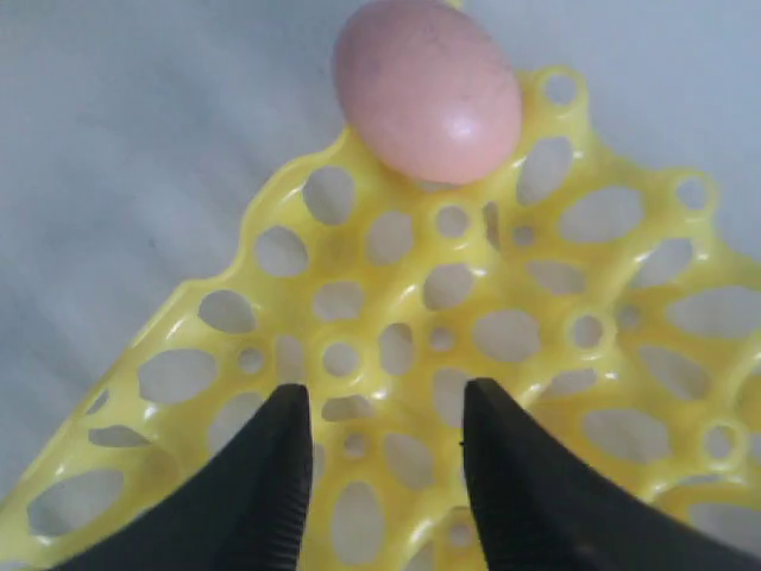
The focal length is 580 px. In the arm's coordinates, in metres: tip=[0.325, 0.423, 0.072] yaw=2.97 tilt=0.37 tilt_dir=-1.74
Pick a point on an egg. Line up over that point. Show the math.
Egg: pixel (429, 89)
Where the gripper would land: (377, 357)
Offset right in the picture ≈ 0.011 m
Offset up in the picture ≈ 0.079 m
Picture right, in the arm's axes = (cos(yaw), sin(yaw)) = (cos(2.97), sin(2.97)) = (-0.985, 0.171)
Picture up, in the arm's axes = (-sin(yaw), cos(yaw)) = (-0.171, -0.985)
Move = offset right × picture right + offset up × picture up = 0.011 × (-0.985, 0.171) + 0.079 × (-0.171, -0.985) = (-0.024, -0.076) m
Target = tip + move = (0.325, 0.423) + (-0.024, -0.076) = (0.301, 0.347) m
Distance to move = √((-0.024)² + (-0.076)²) = 0.080 m
Lined up to begin with (within 0.02 m)? 0.080 ≥ 0.02, so no
